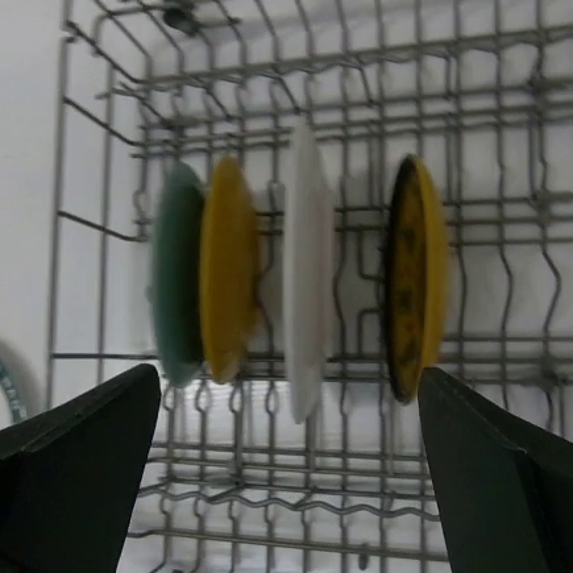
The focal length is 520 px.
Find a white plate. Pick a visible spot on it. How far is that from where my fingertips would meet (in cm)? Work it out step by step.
Where the fingertips would meet: at (286, 379), depth ~ 14.9 cm
White plate: at (308, 218), depth ~ 26.0 cm
Forward = object depth - fingertip depth = 26.0 - 14.9 = 11.1 cm
Right of the fingertips ~ 0.7 cm
Down from the fingertips ~ -6.6 cm
Total distance = sqrt(forward**2 + right**2 + down**2) = sqrt(11.1**2 + 0.7**2 + (-6.6)**2) = 12.9 cm
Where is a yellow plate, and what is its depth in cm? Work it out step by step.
Pixel: (229, 269)
Opposite edges: (229, 157), (229, 380)
Apparent size = 380 - 157 = 223 px
True size ~ 13.3 cm
Depth = focal length * true size / apparent size = 520 * 13.3 / 223 = 31.0 cm
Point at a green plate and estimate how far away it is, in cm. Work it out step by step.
Pixel: (177, 231)
Opposite edges: (177, 163), (177, 386)
Apparent size = 386 - 163 = 223 px
True size ~ 13.2 cm
Depth = focal length * true size / apparent size = 520 * 13.2 / 223 = 30.8 cm
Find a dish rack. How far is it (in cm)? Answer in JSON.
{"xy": [556, 121], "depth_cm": 36.9}
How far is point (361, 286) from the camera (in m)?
0.395
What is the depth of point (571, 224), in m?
0.364
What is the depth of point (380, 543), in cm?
37.7
